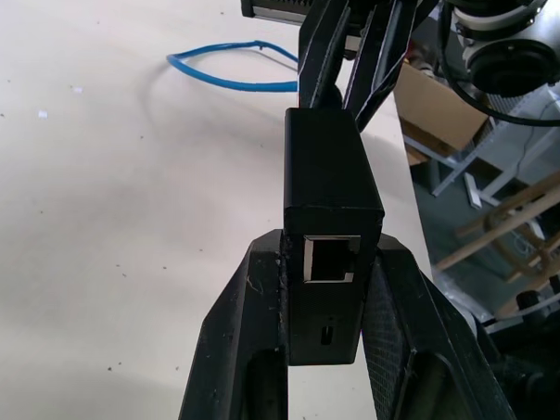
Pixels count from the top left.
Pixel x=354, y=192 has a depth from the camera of 7.6cm.
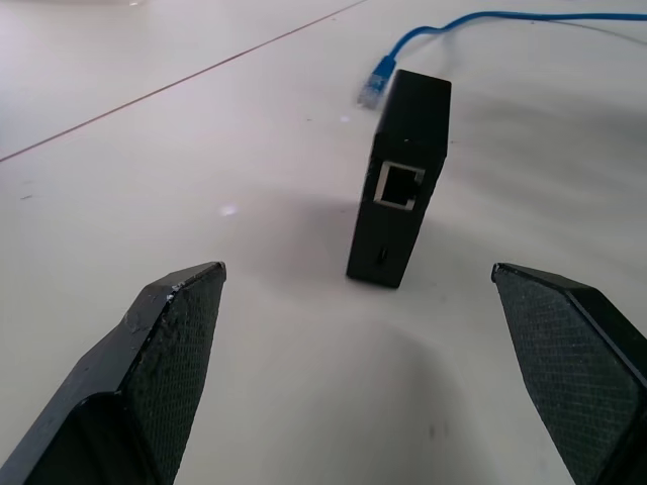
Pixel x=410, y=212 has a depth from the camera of 11.9cm.
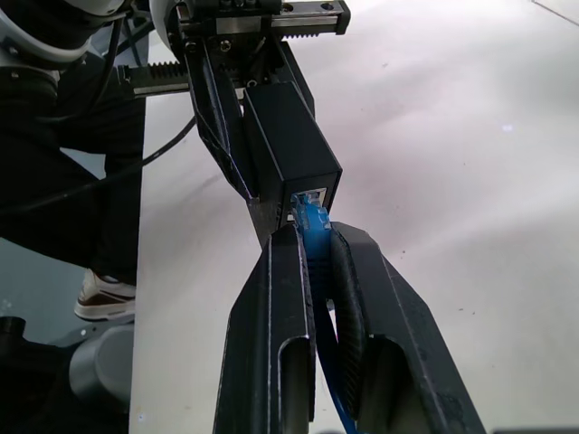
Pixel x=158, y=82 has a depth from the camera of 14.9cm.
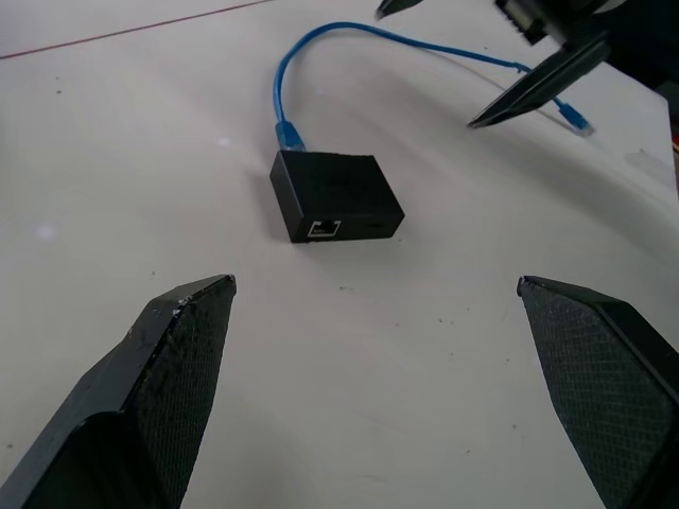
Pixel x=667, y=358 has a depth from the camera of 6.3cm.
